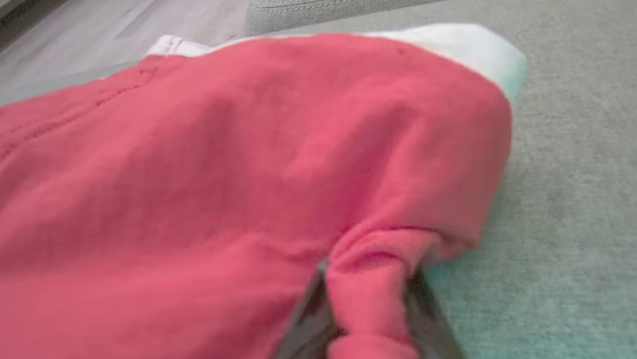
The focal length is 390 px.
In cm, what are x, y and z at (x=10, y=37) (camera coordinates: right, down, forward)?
(-148.5, -67.6, 212.8)

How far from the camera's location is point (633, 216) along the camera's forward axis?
100mm

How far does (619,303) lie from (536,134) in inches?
2.65

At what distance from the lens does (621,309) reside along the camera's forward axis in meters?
0.082

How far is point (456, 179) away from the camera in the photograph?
3.51 inches

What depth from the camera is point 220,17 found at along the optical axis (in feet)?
4.870

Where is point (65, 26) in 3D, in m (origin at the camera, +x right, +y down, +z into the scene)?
(-1.134, -0.679, 1.982)

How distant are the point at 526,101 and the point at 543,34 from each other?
2.49 inches

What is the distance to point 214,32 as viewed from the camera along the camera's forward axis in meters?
1.408

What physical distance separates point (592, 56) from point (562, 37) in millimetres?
23

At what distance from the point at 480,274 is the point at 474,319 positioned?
0.013 m

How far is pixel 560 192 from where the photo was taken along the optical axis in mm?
112

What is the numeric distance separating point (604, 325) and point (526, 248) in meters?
0.027

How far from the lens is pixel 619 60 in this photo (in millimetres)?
156

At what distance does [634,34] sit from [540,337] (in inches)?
6.29

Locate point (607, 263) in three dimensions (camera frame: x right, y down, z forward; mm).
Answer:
(75, 21, 91)

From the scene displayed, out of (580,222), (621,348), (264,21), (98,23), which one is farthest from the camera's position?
(98,23)

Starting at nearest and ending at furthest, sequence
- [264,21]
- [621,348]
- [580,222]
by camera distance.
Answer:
[621,348] → [580,222] → [264,21]

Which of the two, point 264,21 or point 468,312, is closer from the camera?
point 468,312

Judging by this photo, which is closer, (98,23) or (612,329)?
(612,329)

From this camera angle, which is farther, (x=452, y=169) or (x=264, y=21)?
(x=264, y=21)

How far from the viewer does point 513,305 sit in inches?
3.58

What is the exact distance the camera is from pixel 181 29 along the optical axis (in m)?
1.511
